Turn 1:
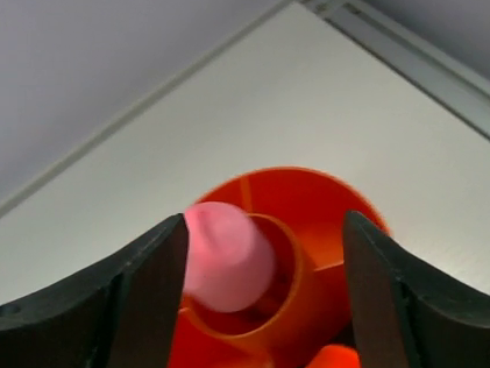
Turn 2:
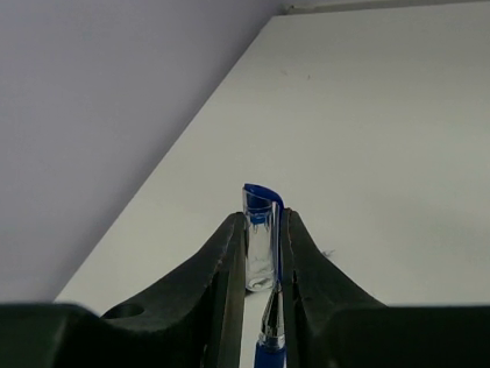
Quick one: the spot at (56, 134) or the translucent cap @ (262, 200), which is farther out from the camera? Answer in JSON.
{"estimate": "spot at (56, 134)"}

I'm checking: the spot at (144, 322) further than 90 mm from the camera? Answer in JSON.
{"estimate": false}

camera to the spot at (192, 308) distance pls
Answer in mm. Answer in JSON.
{"estimate_mm": 77}

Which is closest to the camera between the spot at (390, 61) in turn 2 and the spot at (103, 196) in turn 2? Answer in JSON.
{"estimate": "spot at (390, 61) in turn 2"}

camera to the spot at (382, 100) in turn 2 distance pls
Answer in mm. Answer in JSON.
{"estimate_mm": 518}

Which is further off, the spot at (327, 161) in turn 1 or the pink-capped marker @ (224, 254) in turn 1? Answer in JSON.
{"estimate": "spot at (327, 161) in turn 1"}

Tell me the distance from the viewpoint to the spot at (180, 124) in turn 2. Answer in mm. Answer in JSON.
{"estimate_mm": 753}

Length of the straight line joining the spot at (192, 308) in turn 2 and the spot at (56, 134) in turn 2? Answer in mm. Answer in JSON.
{"estimate_mm": 617}

